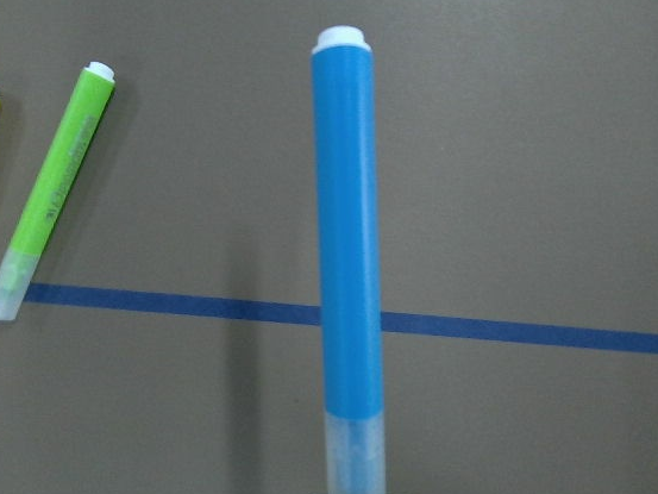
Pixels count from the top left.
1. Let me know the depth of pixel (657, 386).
28.4 cm
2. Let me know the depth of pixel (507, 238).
27.9 cm
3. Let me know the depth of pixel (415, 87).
27.3 cm
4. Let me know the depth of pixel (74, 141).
25.8 cm
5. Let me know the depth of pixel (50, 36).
26.8 cm
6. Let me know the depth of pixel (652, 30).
27.4 cm
